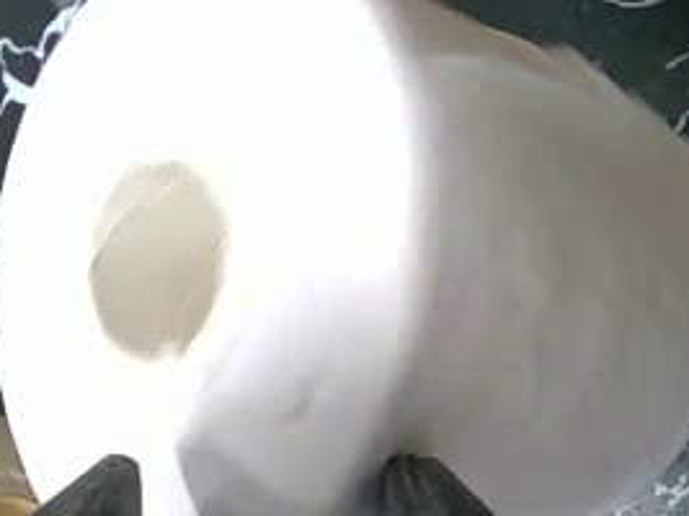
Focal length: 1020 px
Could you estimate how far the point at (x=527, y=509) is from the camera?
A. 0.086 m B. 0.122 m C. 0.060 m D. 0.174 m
D

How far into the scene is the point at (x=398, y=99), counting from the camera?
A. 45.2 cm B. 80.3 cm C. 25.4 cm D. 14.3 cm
D

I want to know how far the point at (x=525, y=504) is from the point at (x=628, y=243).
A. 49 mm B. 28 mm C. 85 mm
A

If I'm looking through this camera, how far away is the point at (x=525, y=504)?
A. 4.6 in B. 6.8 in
B

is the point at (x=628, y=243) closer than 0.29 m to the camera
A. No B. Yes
B

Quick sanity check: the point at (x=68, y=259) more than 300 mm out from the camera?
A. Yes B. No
B

